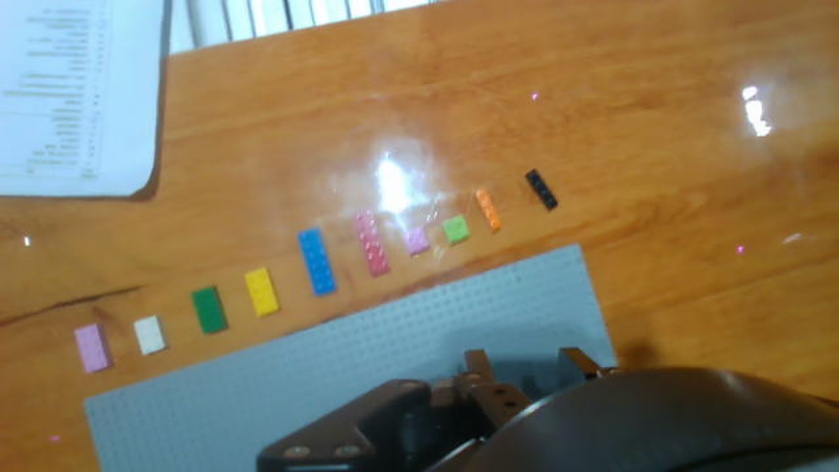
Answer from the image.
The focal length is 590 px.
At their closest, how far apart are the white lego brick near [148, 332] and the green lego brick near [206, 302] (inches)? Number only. 1.1
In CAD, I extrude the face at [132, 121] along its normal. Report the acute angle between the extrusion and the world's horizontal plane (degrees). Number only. 87
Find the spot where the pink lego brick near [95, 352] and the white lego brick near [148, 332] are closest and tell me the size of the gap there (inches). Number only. 0.9
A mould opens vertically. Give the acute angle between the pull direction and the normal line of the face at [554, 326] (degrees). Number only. 1
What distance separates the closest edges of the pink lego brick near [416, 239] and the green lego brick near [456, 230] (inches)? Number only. 0.6
